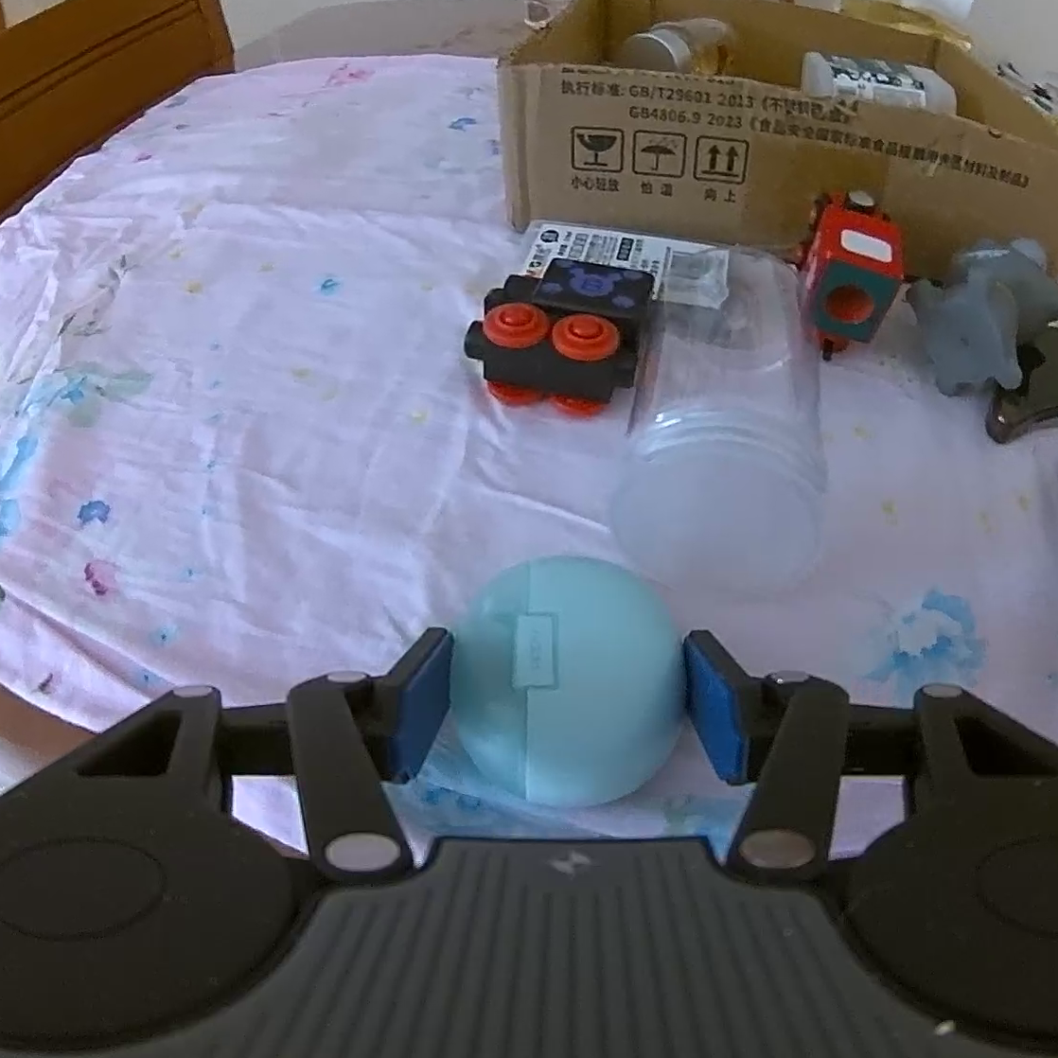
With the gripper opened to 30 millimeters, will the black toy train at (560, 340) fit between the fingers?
no
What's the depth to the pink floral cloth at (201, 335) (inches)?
9.6 inches
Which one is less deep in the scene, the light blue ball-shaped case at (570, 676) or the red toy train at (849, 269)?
the light blue ball-shaped case
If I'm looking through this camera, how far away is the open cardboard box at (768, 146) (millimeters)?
238 millimeters
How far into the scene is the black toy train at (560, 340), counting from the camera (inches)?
7.9 inches
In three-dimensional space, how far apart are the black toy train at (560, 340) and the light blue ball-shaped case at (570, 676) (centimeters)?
10.3 centimeters
